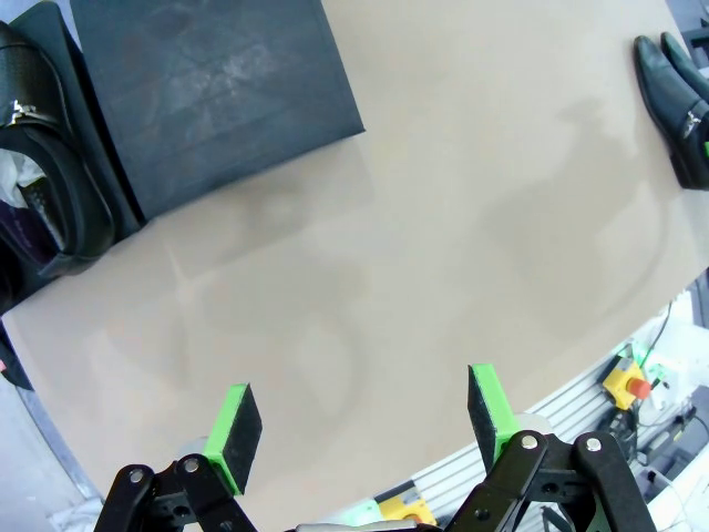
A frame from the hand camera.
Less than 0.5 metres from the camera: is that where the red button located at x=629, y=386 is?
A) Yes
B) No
B
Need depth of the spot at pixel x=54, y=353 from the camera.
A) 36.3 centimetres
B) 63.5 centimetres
A
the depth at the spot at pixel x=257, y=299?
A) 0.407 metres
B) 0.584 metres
A
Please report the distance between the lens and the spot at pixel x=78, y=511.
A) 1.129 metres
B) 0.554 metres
A
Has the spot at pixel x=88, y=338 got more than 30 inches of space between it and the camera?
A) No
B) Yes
A
